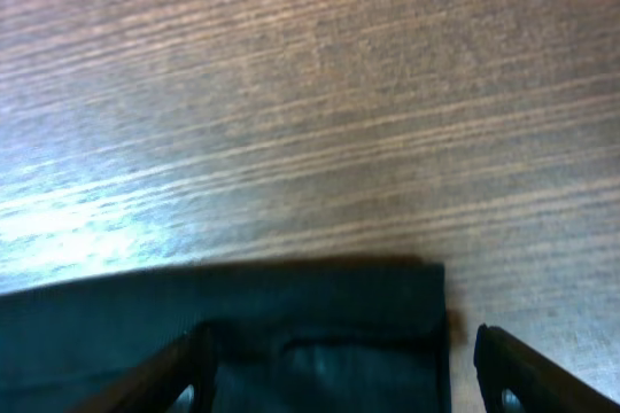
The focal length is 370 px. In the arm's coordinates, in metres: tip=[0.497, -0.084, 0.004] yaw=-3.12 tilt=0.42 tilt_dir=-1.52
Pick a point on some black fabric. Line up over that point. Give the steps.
Black fabric: at (340, 350)
Where the gripper would land: (353, 327)
Gap right in the image ~ -0.004 m
Gap up in the image ~ -0.007 m
Image right, in the arm's axes = (cos(yaw), sin(yaw)) = (cos(-3.12), sin(-3.12)) = (-1.000, -0.022)
Image up, in the arm's axes = (-sin(yaw), cos(yaw)) = (0.022, -1.000)
Move = gap right * image right + gap up * image up = -0.004 * (-1.000, -0.022) + (-0.007) * (0.022, -1.000) = (0.004, 0.007) m
New position = tip + move = (0.497, -0.084) + (0.004, 0.007) = (0.501, -0.077) m
Length of the move = sqrt(0.004**2 + 0.007**2) = 0.008 m
Lined up to begin with (within 0.02 m)? 0.008 < 0.02, so yes
